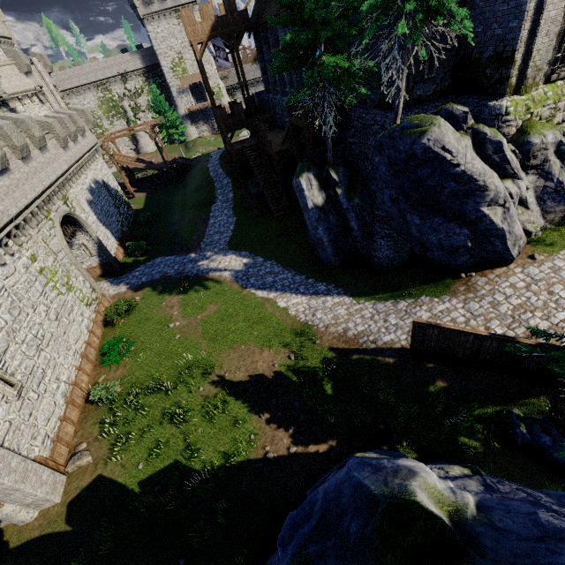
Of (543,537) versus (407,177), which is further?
(407,177)

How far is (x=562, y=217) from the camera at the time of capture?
12680mm

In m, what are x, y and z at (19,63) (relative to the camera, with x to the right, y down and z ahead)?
(-27.44, -22.92, 29.52)

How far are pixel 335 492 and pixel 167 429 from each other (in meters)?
9.00

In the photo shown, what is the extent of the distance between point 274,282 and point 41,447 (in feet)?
46.4

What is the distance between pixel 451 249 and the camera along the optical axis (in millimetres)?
12594

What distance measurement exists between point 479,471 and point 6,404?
17.1m

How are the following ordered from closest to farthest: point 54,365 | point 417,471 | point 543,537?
1. point 543,537
2. point 417,471
3. point 54,365

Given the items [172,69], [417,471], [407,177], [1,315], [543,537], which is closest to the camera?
[543,537]

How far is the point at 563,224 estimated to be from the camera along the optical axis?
512 inches

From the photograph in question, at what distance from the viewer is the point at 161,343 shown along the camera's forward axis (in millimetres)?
17312

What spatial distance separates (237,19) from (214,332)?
97.0 feet

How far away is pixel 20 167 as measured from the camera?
16.8 meters

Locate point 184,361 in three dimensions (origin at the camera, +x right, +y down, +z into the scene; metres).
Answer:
(-5.53, 4.44, 15.88)

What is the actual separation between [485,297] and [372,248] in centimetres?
704

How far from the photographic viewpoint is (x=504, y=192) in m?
10.7

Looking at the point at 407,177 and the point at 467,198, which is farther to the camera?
the point at 407,177

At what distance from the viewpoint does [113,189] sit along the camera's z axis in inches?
1266

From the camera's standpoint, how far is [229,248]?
24141 millimetres

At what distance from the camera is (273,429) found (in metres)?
11.8

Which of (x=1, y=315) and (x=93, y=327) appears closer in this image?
(x=1, y=315)

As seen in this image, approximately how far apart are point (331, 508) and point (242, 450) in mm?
6006

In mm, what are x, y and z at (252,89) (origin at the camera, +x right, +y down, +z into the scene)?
(-6285, -40990, 60031)
